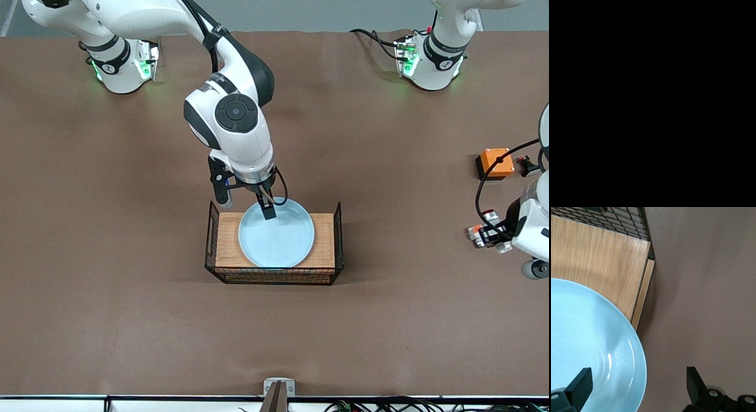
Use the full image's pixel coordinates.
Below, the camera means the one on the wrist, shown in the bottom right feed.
Q: Camera-to-pale-blue plate at (563, 343) range in inches?
A: Somewhere near 7.0 inches.
Q: Given 20 inches, is the spot at (658, 383) nearer the camera than that? (Y/N)
A: Y
Q: The spot at (692, 300) farther than the spot at (577, 281) by in inches?
A: The gap is 6.2 inches.
Q: the spot at (664, 313) or the spot at (586, 322) nearer to camera
A: The closer one is the spot at (586, 322).
Q: Find the depth of the spot at (604, 260). In inches, please.
A: Approximately 6.4 inches.
Q: Tell me the distance from the viewpoint to the spot at (714, 272). In inches, please.
A: I'd say 12.3 inches.
Q: Checking: how far is the spot at (692, 300) from the pale-blue plate at (563, 343) in inches?
A: I get 9.2 inches.
